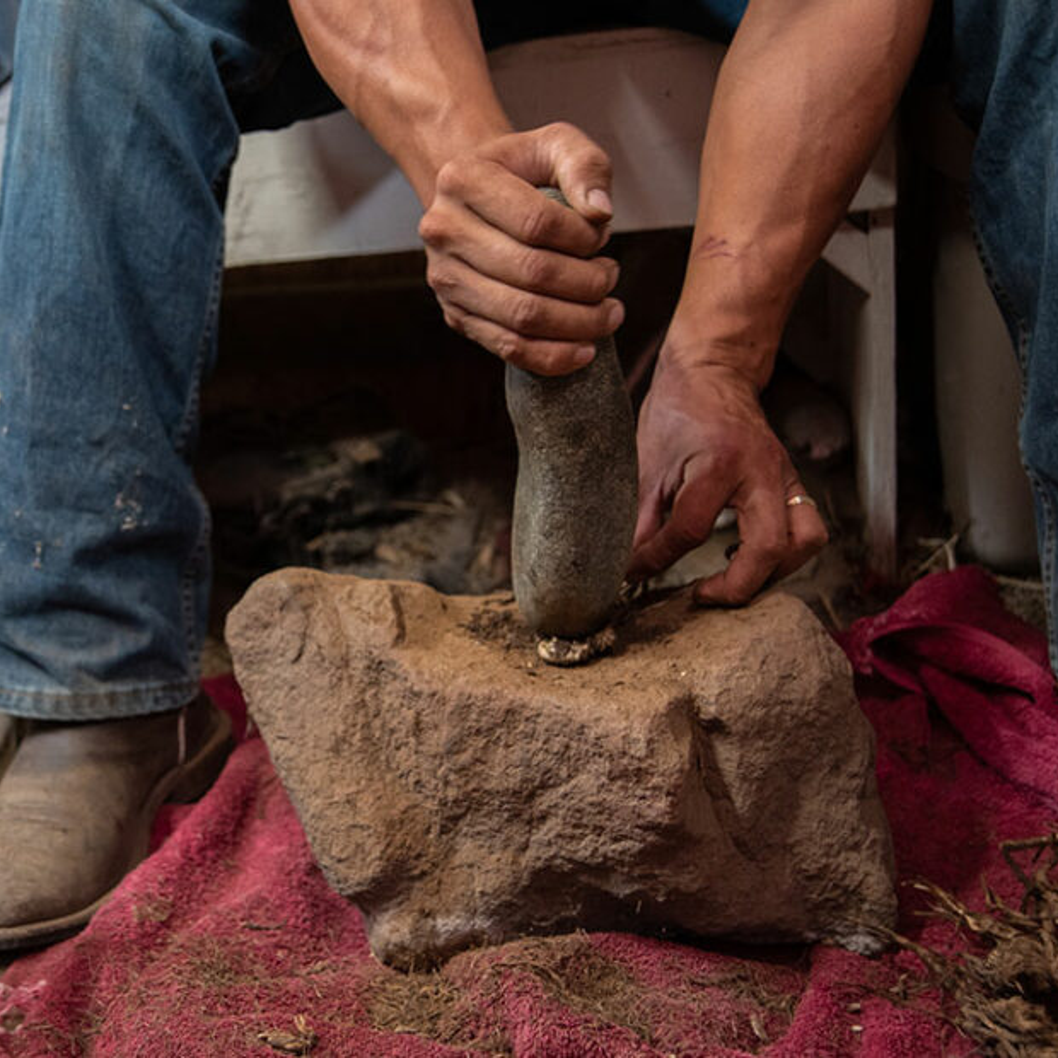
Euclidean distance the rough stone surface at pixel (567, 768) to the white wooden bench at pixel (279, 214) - 50.4 centimeters
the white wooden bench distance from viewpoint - 125.8 centimeters
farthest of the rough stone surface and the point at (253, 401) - The point at (253, 401)
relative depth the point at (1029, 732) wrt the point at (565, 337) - 19.2 centimeters
